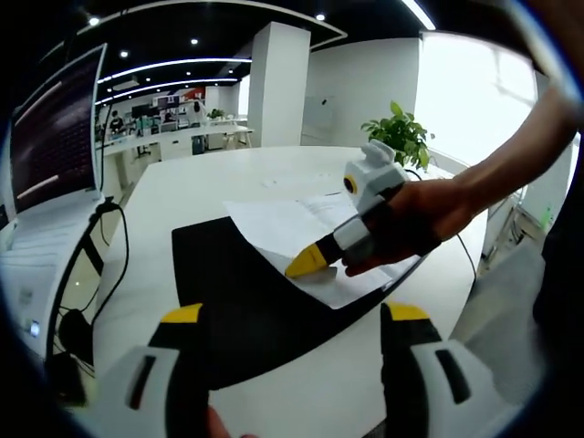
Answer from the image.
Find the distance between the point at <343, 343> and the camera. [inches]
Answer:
7 in
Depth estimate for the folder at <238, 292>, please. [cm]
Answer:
24 cm
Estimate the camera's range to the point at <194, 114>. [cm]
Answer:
341 cm
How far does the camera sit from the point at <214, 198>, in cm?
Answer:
48 cm
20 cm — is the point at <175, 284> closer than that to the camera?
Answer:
nope
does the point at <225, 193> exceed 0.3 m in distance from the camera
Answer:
yep
